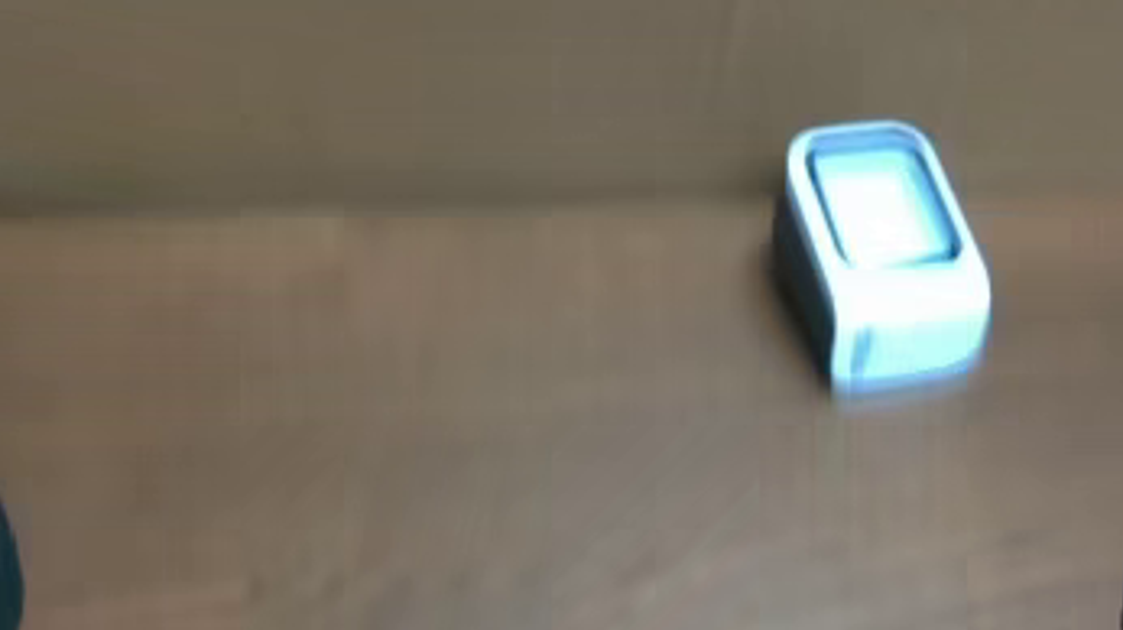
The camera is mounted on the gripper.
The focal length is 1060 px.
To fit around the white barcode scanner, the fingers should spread ten centimetres.
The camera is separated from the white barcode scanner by fifty-five centimetres.
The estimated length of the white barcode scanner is fifteen centimetres.
